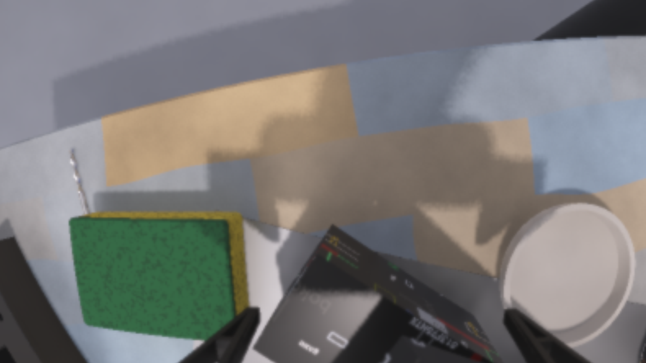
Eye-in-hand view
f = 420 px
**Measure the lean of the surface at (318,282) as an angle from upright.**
Around 90°

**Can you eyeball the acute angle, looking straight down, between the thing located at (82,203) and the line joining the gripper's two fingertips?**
Around 73°

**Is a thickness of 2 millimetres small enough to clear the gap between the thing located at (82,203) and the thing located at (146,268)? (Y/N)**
Y

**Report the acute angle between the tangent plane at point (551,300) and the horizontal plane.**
Around 0°

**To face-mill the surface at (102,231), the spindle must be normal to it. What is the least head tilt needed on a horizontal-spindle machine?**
Around 90°

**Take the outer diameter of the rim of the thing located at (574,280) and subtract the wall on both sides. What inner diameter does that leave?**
Around 78 millimetres

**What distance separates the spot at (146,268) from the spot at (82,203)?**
Around 75 millimetres

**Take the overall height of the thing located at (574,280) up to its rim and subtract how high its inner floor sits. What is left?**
Around 12 millimetres

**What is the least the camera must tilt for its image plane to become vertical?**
Around 82°

